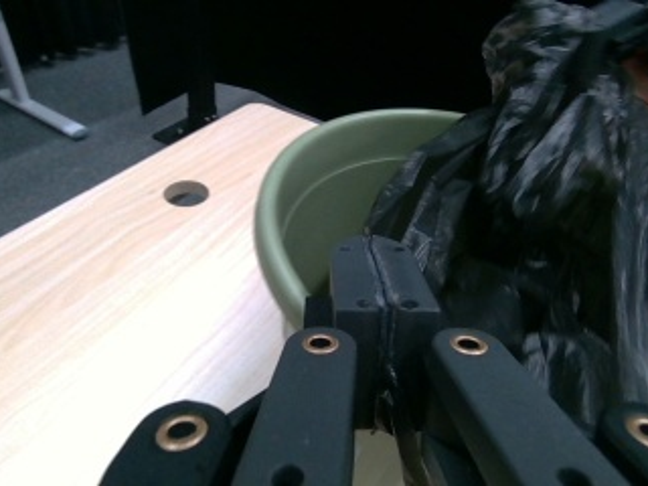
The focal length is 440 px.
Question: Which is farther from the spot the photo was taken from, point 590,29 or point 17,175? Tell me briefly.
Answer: Between point 590,29 and point 17,175, the greater distance from the camera belongs to point 17,175.

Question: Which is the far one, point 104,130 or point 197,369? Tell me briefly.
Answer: Of point 104,130 and point 197,369, the camera is farther from point 104,130.

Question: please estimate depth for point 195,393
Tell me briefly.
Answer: The estimated depth of point 195,393 from the camera is 0.328 metres.

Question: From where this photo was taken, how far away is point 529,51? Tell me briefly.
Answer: Point 529,51 lies at roughly 0.208 metres from the camera.

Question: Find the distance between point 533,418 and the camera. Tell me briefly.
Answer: The camera is separated from point 533,418 by 0.054 metres.

